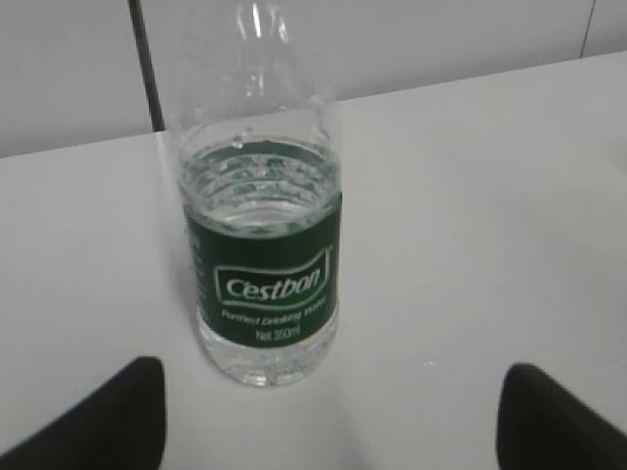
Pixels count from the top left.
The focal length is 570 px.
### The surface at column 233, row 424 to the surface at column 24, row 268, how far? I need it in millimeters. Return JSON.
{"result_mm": 151}

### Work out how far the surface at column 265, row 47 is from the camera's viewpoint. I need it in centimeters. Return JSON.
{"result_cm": 43.3}

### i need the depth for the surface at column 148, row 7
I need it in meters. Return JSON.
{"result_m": 0.380}

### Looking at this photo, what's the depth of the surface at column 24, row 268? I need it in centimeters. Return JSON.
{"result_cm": 30.0}

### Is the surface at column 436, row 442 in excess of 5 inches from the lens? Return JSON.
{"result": true}

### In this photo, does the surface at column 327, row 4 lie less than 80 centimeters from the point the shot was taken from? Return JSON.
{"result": true}

